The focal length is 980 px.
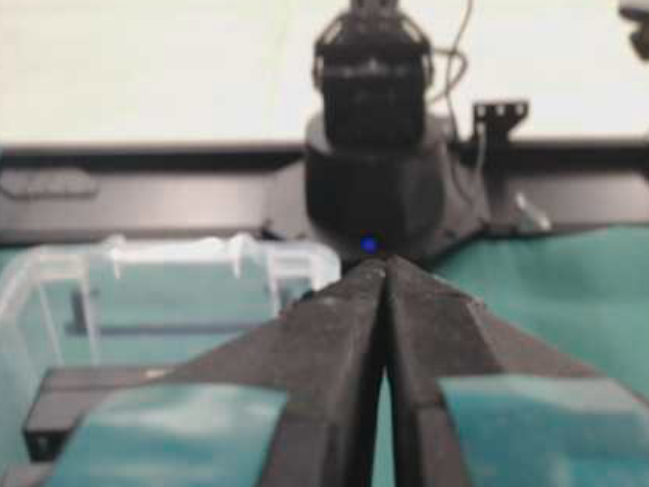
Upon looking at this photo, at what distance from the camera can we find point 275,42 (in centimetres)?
211.4

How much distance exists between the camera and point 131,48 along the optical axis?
2110 millimetres

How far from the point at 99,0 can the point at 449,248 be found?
1.818 metres

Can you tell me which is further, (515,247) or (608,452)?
(515,247)

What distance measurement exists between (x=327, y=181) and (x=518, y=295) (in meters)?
0.164

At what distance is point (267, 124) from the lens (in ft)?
5.958

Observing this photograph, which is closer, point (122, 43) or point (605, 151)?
point (605, 151)

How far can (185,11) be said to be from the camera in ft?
7.451

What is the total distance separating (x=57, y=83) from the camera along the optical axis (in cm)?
197.9

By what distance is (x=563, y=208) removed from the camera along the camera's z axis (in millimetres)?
783

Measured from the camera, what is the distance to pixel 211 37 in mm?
2147

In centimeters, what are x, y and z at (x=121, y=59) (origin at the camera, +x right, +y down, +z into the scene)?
(-42.3, -38.4, 206.6)

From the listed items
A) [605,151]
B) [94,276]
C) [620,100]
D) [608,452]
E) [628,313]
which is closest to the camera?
[608,452]

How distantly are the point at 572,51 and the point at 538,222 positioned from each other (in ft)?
4.398

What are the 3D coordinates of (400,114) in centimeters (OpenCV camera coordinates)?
(5.5, -9.4, 71.8)

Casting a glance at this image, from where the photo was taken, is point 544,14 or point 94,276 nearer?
point 94,276

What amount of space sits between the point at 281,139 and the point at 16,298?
0.389 metres

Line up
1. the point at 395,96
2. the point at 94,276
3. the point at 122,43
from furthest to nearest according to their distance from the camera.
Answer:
the point at 122,43 > the point at 395,96 > the point at 94,276

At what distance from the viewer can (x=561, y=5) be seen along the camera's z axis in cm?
220.5

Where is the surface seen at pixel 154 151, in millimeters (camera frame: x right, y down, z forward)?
(-148, -80, 865)

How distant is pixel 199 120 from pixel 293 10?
559 millimetres

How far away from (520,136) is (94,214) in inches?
14.51

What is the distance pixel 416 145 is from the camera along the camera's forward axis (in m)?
0.727
